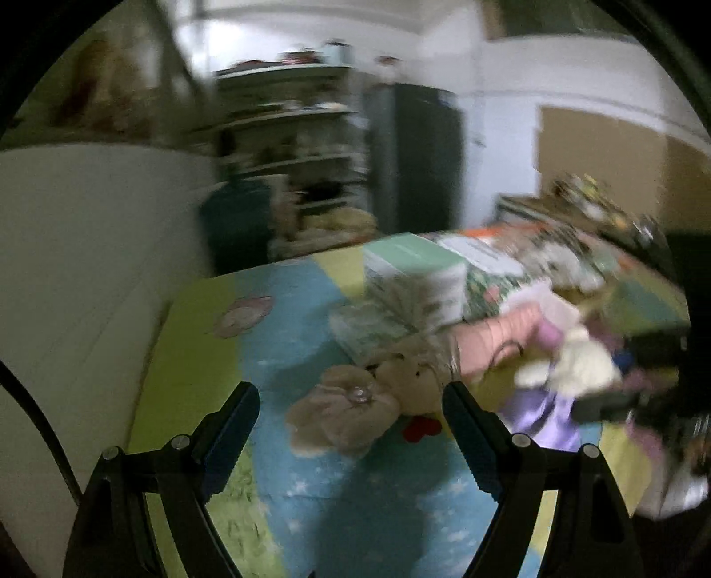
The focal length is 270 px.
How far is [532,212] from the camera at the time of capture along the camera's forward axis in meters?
1.023

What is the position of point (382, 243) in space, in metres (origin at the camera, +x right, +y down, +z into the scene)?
(0.029, -0.066, 0.266)

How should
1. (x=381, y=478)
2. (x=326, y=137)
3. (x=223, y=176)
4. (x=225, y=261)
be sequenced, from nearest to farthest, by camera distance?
(x=381, y=478)
(x=225, y=261)
(x=223, y=176)
(x=326, y=137)

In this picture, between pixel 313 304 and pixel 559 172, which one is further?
pixel 559 172

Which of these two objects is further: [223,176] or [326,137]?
[326,137]

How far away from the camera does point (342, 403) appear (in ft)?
0.513

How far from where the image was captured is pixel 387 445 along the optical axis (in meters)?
0.160

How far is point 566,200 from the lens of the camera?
1144 mm

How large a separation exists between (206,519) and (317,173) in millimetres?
2253

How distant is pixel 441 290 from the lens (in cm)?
22.3

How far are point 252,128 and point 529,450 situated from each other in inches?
86.39

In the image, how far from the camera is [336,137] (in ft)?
6.105

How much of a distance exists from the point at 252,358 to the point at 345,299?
0.125 meters

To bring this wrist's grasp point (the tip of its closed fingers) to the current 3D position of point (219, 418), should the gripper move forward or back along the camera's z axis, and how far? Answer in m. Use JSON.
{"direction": "back", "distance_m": 0.049}

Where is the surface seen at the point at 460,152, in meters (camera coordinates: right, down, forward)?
(0.883, -1.295, 1.853)

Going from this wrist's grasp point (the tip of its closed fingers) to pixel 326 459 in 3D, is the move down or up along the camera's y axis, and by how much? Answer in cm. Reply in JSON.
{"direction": "down", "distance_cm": 6.1}

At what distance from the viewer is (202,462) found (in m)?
0.060

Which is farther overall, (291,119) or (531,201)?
(291,119)

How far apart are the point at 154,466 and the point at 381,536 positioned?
12.0 centimetres

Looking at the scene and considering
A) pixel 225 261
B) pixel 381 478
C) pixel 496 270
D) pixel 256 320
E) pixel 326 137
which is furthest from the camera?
pixel 326 137

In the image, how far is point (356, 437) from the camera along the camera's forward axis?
0.138 meters

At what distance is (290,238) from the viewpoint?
1.319 metres

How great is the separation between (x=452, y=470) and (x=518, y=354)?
11.9cm

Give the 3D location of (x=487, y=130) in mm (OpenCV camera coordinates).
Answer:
(1031, -1378, 1579)

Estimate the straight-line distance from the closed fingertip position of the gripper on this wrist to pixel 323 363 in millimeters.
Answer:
100

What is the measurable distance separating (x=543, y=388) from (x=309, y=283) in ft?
0.942

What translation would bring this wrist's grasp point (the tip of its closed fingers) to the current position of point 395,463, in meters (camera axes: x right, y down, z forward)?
(0.026, 0.061, 0.018)
